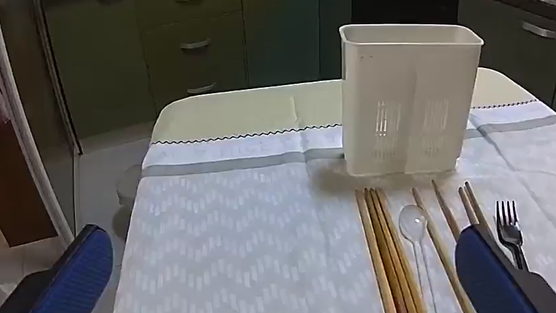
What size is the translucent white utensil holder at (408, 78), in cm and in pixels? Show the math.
Actual size: about 16.7 cm
Edges: (411, 25), (413, 173)
Apparent size = sqrt((413 - 411)^2 + (173 - 25)^2) = 148 px
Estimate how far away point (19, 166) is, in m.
1.160
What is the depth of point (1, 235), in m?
1.329
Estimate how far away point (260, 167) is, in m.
0.489
